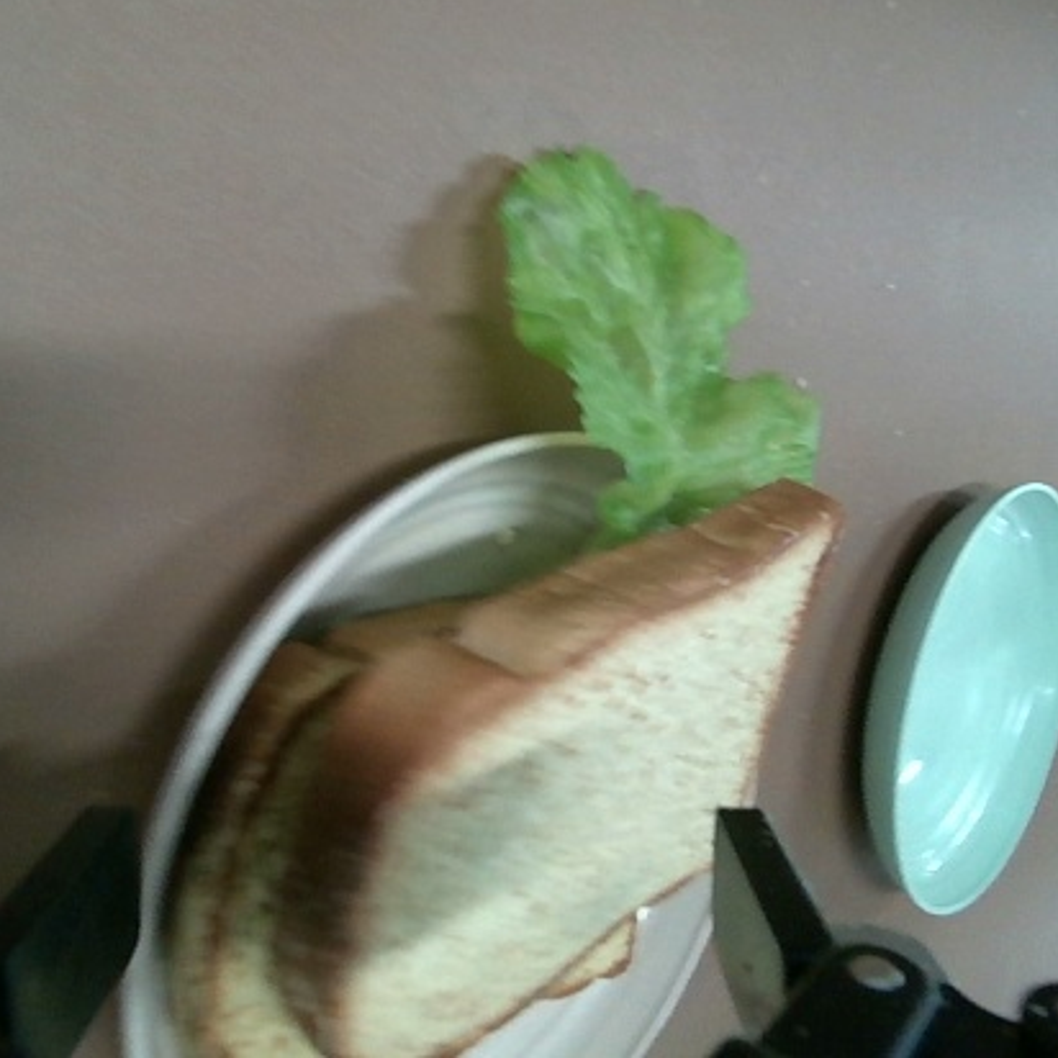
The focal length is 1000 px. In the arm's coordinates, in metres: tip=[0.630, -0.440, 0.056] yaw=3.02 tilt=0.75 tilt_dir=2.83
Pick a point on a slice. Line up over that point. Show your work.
Slice: pixel (473, 838)
Going straight down, the gripper lands at: (407, 814)
Error right in the image ≈ 0.014 m
Error up in the image ≈ -0.011 m
Image right, in the arm's axes = (cos(yaw), sin(yaw)) = (cos(3.02), sin(3.02)) = (-0.993, 0.121)
Image up, in the arm's axes = (-sin(yaw), cos(yaw)) = (-0.121, -0.993)
Move = error right × image right + error up × image up = 0.014 × (-0.993, 0.121) + (-0.011) × (-0.121, -0.993) = (-0.013, 0.013) m
Goal = tip + move = (0.630, -0.440) + (-0.013, 0.013) = (0.617, -0.427) m
Length of the move = √((-0.013)² + 0.013²) = 0.018 m
Already lined up (within 0.02 m)? 0.018 < 0.02, so yes
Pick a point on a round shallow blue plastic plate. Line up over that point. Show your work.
Round shallow blue plastic plate: pixel (971, 686)
Going straight down, the gripper lands at: (407, 814)
Error right in the image ≈ 0.385 m
Error up in the image ≈ -0.127 m (measured parallel to the ground, though from here the point appears above the landing spot)
Image right, in the arm's axes = (cos(yaw), sin(yaw)) = (cos(3.02), sin(3.02)) = (-0.993, 0.121)
Image up, in the arm's axes = (-sin(yaw), cos(yaw)) = (-0.121, -0.993)
Move = error right × image right + error up × image up = 0.385 × (-0.993, 0.121) + (-0.127) × (-0.121, -0.993) = (-0.367, 0.173) m
Goal = tip + move = (0.630, -0.440) + (-0.367, 0.173) = (0.263, -0.267) m
Length of the move = √((-0.367)² + 0.173²) = 0.406 m
Already lined up (within 0.02 m)? 0.406 ≥ 0.02, so no
